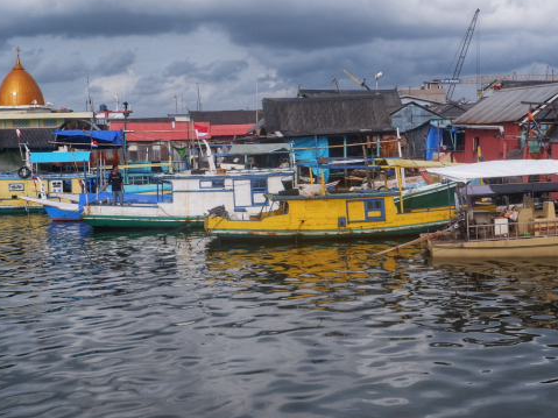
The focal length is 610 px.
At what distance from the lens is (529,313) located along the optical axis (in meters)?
13.1

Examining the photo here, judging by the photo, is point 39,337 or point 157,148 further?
point 157,148

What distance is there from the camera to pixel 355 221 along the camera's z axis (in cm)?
2303

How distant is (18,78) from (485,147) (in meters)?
61.4

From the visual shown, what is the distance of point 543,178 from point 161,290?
1894 cm

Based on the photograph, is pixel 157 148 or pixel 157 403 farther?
pixel 157 148

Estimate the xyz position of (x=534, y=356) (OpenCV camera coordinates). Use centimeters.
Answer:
(443, 257, 1049)

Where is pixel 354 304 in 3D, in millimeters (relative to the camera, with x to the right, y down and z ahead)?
(1790, 2256, 14444)

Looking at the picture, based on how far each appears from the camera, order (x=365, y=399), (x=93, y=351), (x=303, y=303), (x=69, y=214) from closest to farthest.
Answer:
(x=365, y=399) → (x=93, y=351) → (x=303, y=303) → (x=69, y=214)

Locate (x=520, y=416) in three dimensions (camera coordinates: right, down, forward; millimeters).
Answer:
(3321, 2857, 8320)

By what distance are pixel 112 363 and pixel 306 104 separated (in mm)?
33891

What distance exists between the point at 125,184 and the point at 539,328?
105ft

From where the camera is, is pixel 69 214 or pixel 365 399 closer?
pixel 365 399

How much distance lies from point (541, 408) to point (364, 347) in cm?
349

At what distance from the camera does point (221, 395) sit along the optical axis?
934cm

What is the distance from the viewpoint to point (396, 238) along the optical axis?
23583mm

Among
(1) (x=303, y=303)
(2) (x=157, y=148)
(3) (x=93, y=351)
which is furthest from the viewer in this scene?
(2) (x=157, y=148)

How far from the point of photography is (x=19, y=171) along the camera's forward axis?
39.9 metres

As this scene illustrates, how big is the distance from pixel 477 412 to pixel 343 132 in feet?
110

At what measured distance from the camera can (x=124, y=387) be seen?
32.2 feet

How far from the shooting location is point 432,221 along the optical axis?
76.9 feet

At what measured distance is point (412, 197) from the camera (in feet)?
87.3

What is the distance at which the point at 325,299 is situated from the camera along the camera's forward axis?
1493 cm
